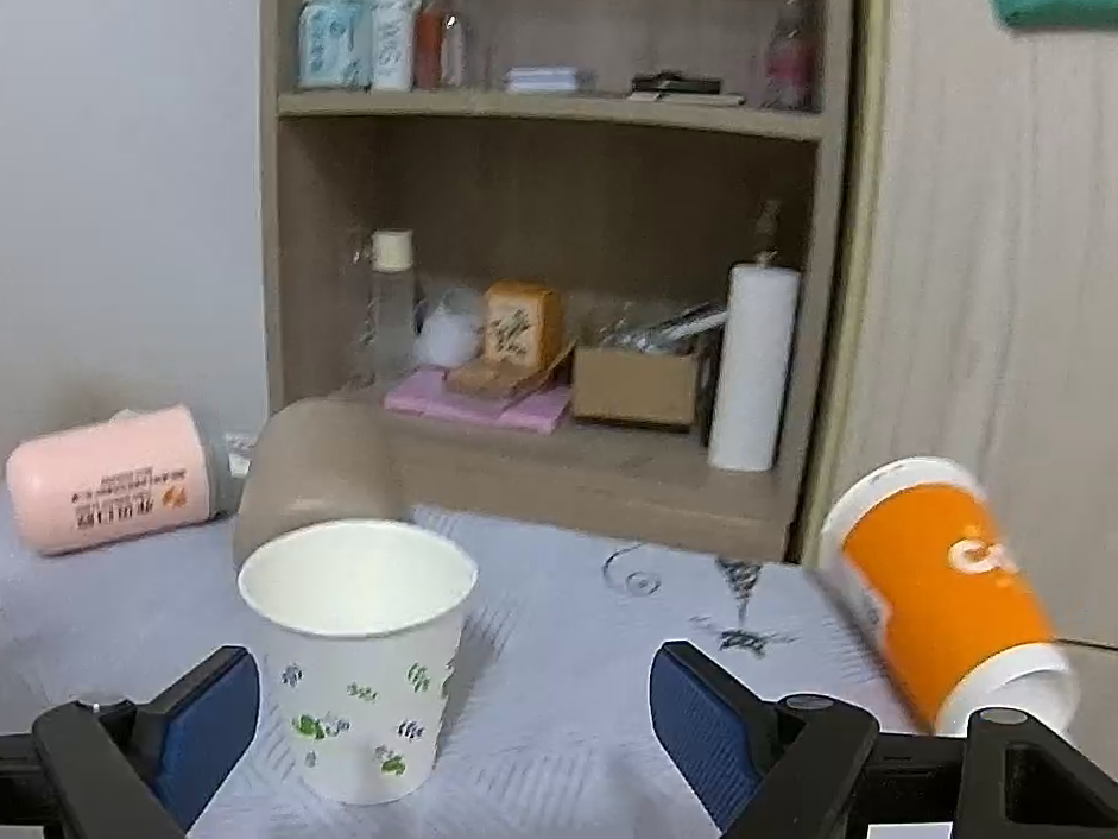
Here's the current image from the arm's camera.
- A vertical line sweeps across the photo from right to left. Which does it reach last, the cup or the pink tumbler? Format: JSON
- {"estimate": "the pink tumbler"}
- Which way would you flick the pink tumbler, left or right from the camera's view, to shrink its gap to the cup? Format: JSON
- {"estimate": "right"}
